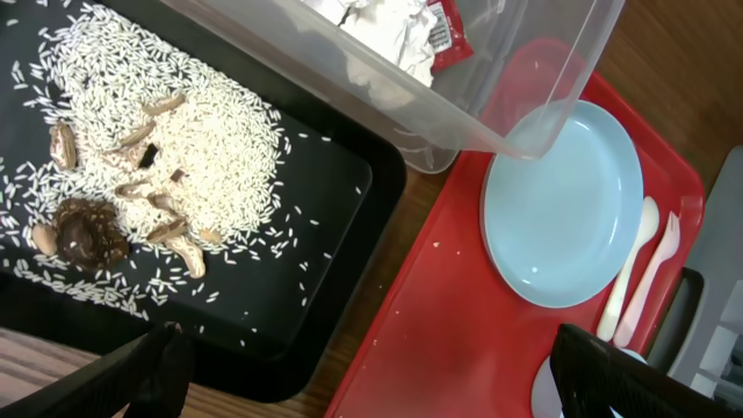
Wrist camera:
Is it a move to the right to line the TCP up with the white plastic fork at (x=666, y=250)? Return a boolean. Answer: True
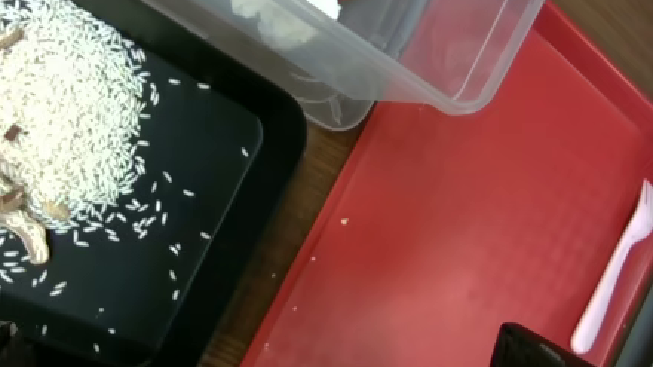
Is it a move to the right to line the TCP up with the white plastic fork at (x=638, y=229)? Return a boolean. Answer: True
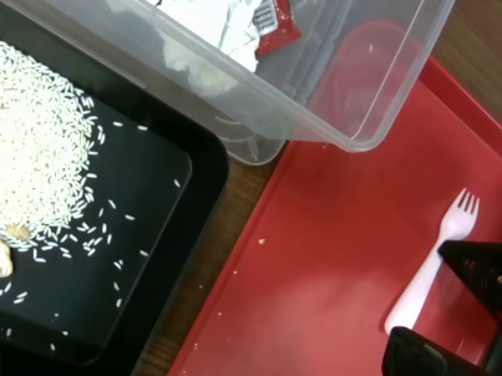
Is it a move to the right to line the TCP up with the white plastic fork at (x=460, y=217)? Return a boolean. Answer: True
